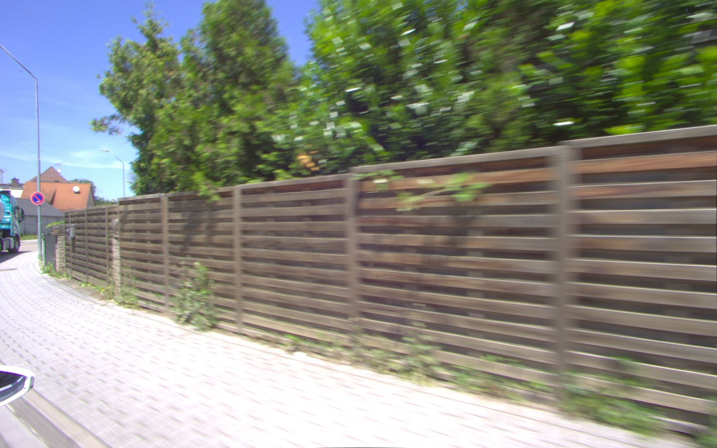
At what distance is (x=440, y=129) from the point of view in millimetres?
3772

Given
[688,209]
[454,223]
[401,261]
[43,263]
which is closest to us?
[688,209]

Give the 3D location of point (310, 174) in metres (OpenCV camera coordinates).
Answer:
(-0.58, -0.65, 4.41)

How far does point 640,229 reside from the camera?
7.54ft

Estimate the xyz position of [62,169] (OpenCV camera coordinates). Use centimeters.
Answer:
(-6161, -1230, 7633)

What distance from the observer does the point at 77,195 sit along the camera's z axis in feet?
217

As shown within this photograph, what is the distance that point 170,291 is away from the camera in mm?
5586

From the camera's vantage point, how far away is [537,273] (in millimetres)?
2640

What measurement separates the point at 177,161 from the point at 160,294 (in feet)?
7.12

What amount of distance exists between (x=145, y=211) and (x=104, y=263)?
334cm

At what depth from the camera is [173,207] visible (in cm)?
551

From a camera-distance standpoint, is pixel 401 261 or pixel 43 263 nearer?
pixel 401 261

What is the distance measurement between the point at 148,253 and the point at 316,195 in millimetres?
3804

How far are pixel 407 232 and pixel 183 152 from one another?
3385 mm

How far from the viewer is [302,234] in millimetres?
3937

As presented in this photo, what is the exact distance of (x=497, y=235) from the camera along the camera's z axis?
2.78 m

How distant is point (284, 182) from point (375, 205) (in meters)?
1.22

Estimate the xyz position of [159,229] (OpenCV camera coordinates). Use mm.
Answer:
(-3143, -26, 5784)

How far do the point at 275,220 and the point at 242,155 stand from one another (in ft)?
3.39

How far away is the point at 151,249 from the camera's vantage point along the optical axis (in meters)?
6.03

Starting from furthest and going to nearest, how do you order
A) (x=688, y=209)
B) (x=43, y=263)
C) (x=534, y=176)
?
(x=43, y=263) → (x=534, y=176) → (x=688, y=209)

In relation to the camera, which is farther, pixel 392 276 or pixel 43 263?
pixel 43 263

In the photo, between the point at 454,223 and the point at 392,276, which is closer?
the point at 454,223
